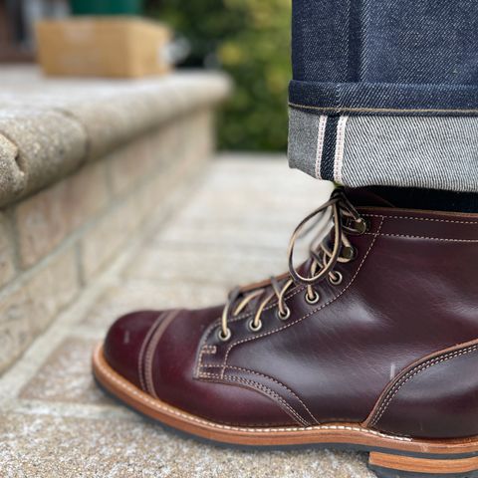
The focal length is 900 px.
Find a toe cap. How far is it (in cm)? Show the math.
Location: (128, 343)
Edge pixels: (119, 372), (138, 311)
Apparent size = √((138 − 119)² + (372 − 311)²) = 64 px
Actual size ≈ 4.3 cm
Depth = focal length × actual size ÷ apparent size = 900 × 4.3 ÷ 64 = 60.5 cm
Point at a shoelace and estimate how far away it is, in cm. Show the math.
Location: (294, 275)
Edge pixels: (220, 339), (356, 211)
Apparent size = √((356 − 220)² + (339 − 211)²) = 187 px
Actual size ≈ 11.3 cm
Depth = focal length × actual size ÷ apparent size = 900 × 11.3 ÷ 187 = 54.4 cm
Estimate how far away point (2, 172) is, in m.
0.568
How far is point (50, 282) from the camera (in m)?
0.733
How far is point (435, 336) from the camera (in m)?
0.528
